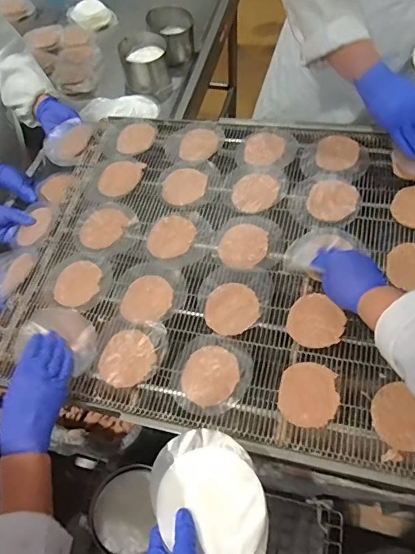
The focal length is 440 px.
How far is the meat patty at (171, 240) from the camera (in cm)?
79.2
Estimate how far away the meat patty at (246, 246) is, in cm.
75.4
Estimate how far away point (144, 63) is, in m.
1.270
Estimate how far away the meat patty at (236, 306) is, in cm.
69.6
